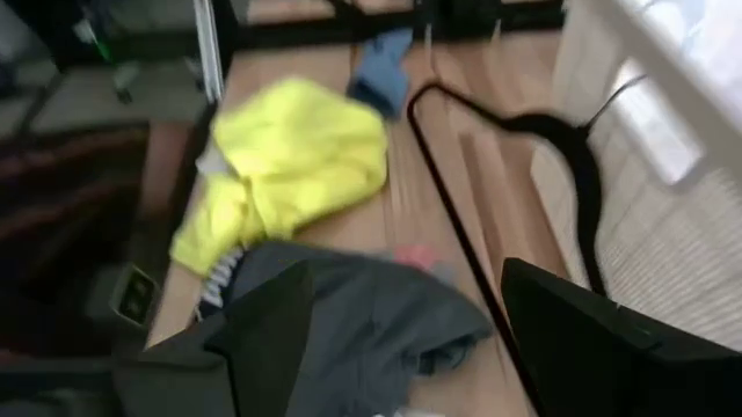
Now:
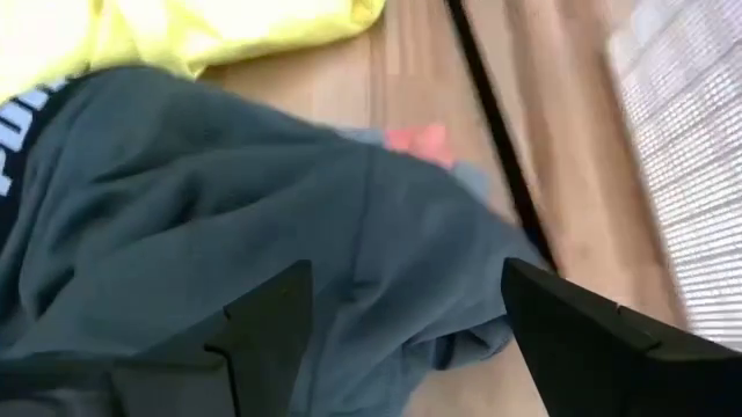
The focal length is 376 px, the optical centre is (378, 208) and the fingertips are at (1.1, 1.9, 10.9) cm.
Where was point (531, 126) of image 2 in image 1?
[485, 232]
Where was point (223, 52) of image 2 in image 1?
[302, 219]
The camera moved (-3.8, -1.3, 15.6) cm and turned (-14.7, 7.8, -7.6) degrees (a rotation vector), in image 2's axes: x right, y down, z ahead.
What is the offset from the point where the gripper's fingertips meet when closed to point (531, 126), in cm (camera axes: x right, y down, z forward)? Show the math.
Match in image 1: (485, 232)
Lens distortion: small
Corrected for the turn = (485, 232) rotated by (14.7, -7.8, 7.6) degrees = (435, 146)
Disparity in x = 435 - 531 = -96 px
Pixels from centre = 435 - 378 = 57 px
Depth = (focal length × move right - pixels from centre × move ahead) / disparity = (376 × (-3.8) - 57 × 15.6) / (-96) = (-1428.8 - 889.2) / (-96) = -2318 / (-96) = 24.1 cm
Right of the camera = (x - centre x) × depth / focal length = (531 - 378) × 24.1 / 376 = 9.8 cm
Down from the camera = (y - centre y) × depth / focal length = (126 - 208) × 24.1 / 376 = -5.3 cm
From the fingertips = (right, down, depth) - fingertips = (9.8, -5.3, 24.1) - (1.1, 1.9, 10.9) = (8.7, -7.2, 13.2) cm
Between the fingers? no
